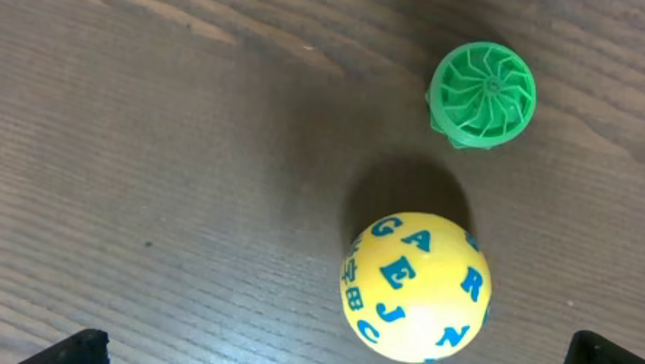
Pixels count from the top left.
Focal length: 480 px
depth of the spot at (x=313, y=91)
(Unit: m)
0.256 m.
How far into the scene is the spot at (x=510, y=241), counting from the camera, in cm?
24.7 cm.
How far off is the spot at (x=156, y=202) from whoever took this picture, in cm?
25.0 cm.
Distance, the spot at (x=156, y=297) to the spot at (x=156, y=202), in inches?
1.9 in.
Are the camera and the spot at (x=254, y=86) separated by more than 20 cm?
Yep.
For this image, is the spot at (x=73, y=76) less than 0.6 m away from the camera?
Yep.
